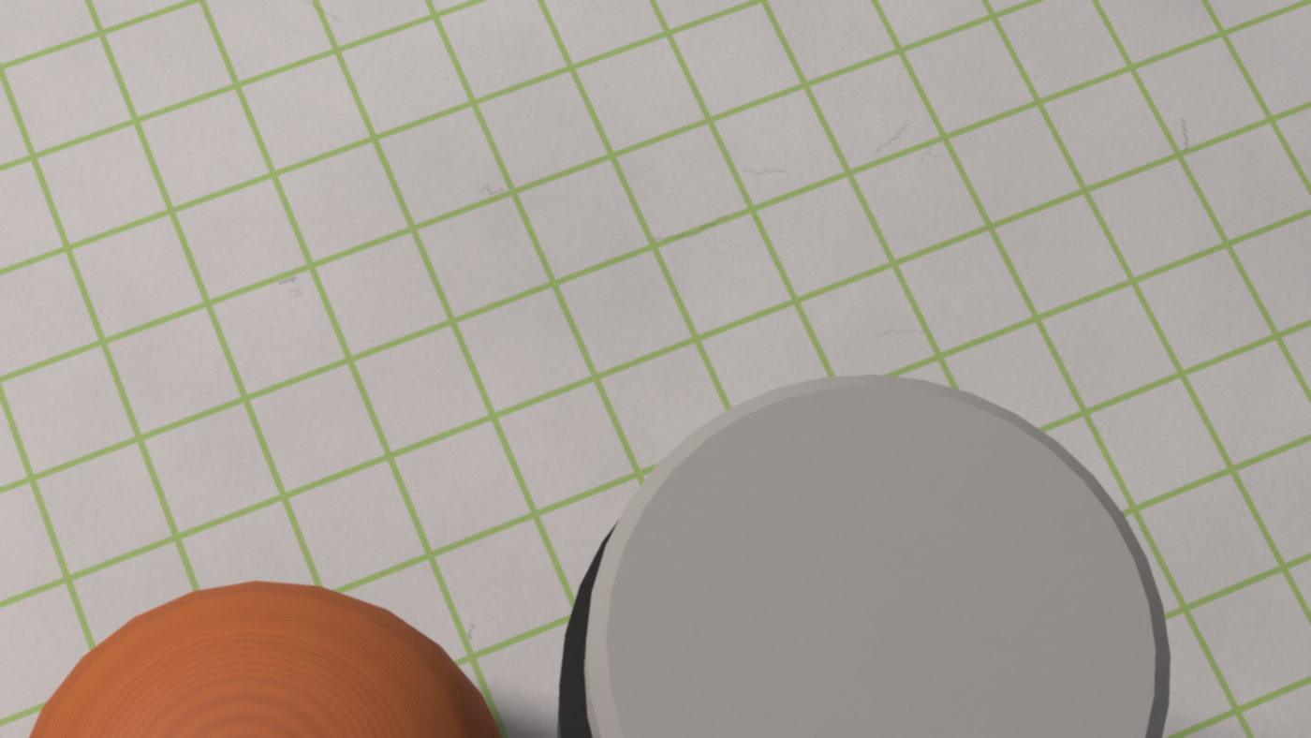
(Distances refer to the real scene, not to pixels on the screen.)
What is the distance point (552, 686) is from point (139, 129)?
0.11m

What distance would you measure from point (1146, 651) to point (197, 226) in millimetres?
200

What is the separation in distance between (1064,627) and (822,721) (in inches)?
1.07

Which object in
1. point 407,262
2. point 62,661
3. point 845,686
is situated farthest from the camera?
point 407,262

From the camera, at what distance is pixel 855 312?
1.359 ft

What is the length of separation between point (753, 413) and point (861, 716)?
34mm

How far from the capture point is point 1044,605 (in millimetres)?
267

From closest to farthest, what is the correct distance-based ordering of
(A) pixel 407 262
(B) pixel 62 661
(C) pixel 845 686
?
(C) pixel 845 686
(B) pixel 62 661
(A) pixel 407 262

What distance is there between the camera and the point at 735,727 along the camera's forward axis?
0.26 m

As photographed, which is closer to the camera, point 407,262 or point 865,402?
point 865,402

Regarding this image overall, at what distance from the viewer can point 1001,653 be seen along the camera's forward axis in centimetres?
26.5

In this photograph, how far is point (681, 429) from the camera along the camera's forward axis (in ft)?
1.33

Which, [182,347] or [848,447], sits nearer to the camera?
[848,447]

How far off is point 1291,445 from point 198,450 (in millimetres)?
171

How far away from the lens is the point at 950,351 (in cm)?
41.2

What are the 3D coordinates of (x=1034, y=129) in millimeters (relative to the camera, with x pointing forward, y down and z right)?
(427, -39, 62)

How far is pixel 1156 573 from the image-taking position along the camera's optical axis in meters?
0.40

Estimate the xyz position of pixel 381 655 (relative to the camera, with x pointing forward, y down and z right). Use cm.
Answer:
(33.5, 3.7, -3.5)

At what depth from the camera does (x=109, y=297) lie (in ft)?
1.34

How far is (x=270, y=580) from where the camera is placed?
39.4 cm

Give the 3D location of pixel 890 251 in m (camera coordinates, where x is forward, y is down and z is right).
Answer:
(0.418, -0.019, 0.038)

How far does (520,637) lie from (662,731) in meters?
0.13

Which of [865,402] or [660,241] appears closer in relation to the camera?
[865,402]
